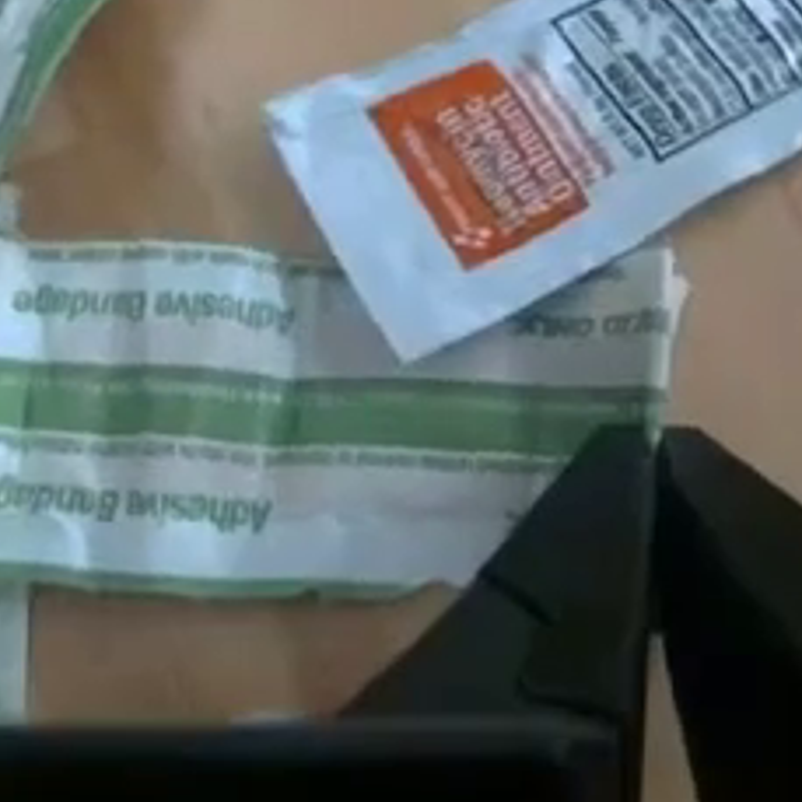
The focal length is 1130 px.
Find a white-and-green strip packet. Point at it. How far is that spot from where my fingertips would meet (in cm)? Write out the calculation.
Where the fingertips would meet: at (665, 468), depth ≈ 10.9 cm
White-and-green strip packet: at (194, 439), depth ≈ 10.0 cm
Ahead = object depth − fingertip depth = 10.0 − 10.9 = -0.9 cm
Right of the fingertips ≈ -4.3 cm
Down from the fingertips ≈ -0.4 cm
Straight-line distance = √(ahead² + right² + down²) = √((-0.9)² + (-4.3)² + (-0.4)²) = 4.4 cm
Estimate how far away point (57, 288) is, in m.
0.102
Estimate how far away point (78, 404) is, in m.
0.101
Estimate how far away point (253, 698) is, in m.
0.096
